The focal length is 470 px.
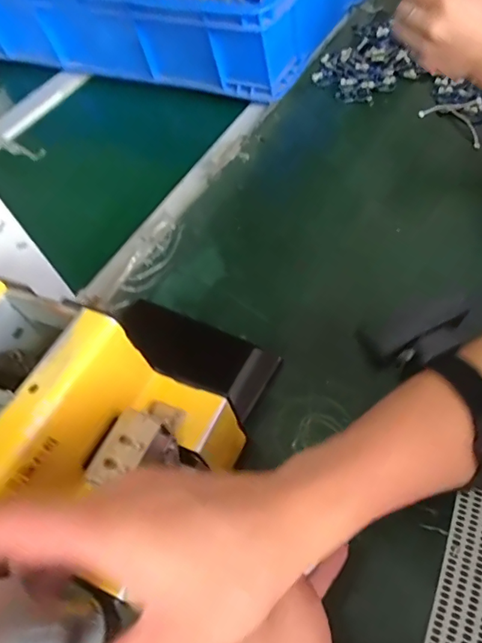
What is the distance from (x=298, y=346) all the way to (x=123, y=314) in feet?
0.566

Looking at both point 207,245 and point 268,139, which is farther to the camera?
point 268,139

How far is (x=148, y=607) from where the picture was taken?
0.197m

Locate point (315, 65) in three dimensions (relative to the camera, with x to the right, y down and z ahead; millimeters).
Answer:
(109, -363, 655)

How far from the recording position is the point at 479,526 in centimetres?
29.6

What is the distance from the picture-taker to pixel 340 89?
631 millimetres

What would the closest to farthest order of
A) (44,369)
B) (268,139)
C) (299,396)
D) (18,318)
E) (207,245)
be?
(44,369)
(18,318)
(299,396)
(207,245)
(268,139)

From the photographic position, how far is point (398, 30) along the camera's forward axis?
480 mm

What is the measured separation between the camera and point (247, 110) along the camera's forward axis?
64.1 cm

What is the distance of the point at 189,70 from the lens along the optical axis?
2.194 feet

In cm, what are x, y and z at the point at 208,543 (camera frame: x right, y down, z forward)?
(-1.1, 8.9, 19.7)

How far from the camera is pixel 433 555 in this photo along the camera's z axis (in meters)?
0.303

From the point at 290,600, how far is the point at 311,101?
58.7cm

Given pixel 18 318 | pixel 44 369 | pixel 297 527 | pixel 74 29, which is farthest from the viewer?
pixel 74 29

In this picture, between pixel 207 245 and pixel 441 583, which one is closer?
pixel 441 583

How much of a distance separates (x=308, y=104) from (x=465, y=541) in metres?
0.545

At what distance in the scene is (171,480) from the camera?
22.4cm

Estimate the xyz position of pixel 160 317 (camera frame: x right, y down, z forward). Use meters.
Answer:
(-0.071, -0.004, 0.461)

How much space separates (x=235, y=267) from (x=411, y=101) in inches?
13.99

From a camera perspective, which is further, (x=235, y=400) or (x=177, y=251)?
(x=177, y=251)

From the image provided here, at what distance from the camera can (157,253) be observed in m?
0.504

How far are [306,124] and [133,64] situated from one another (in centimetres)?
29.7

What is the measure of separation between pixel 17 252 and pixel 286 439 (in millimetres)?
248
